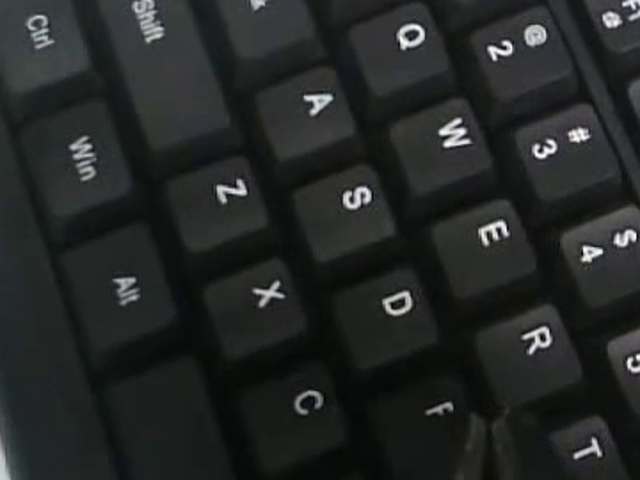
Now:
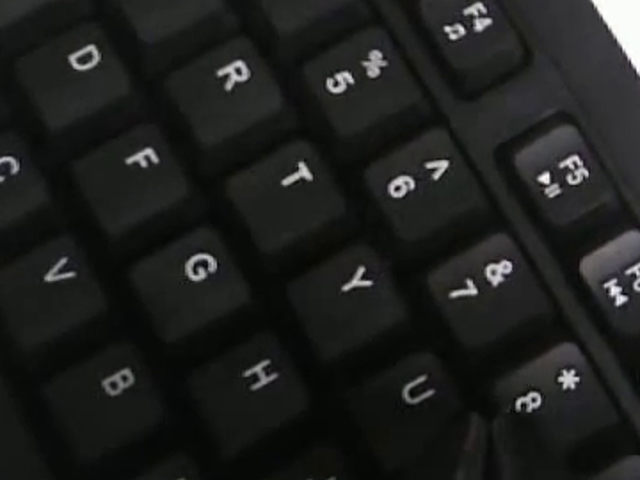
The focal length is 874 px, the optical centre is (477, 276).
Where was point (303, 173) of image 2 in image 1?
[594, 449]
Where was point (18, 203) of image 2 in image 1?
[317, 438]
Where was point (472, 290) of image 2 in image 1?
out of view
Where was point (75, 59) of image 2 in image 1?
[386, 302]
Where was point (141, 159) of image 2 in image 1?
[439, 411]
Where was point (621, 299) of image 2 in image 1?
out of view
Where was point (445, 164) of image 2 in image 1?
out of view
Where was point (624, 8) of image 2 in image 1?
out of view
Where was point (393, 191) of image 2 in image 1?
out of view
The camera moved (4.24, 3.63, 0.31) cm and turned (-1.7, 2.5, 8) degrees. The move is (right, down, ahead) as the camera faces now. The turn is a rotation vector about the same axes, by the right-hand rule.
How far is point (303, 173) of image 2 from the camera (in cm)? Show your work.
In image 1: (594, 449)
Lens distortion: small
Corrected for the turn = (594, 449) rotated by (1.7, -2.5, -8) degrees = (576, 406)
Parallax in x = 576 − 303 = 273 px
Pixels from centre = 576 − 477 = 99 px
Depth = (focal length × move right − pixels from centre × move ahead) ÷ parallax = (874 × 4.24 − 99 × 0.31) ÷ 273 = (3705.76 − 30.69) ÷ 273 = 3675.07 ÷ 273 = 13.5 cm
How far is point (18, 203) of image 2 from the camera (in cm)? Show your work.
In image 1: (317, 438)
Lens distortion: small
Corrected for the turn = (317, 438) rotated by (1.7, -2.5, -8) degrees = (301, 436)
Parallax in x = 301 − 18 = 283 px
Pixels from centre = 301 − 477 = -176 px
Depth = (focal length × move right − pixels from centre × move ahead) ÷ parallax = (874 × 4.24 − (-176) × 0.31) ÷ 283 = (3705.76 − (-54.56)) ÷ 283 = 3760.32 ÷ 283 = 13.3 cm
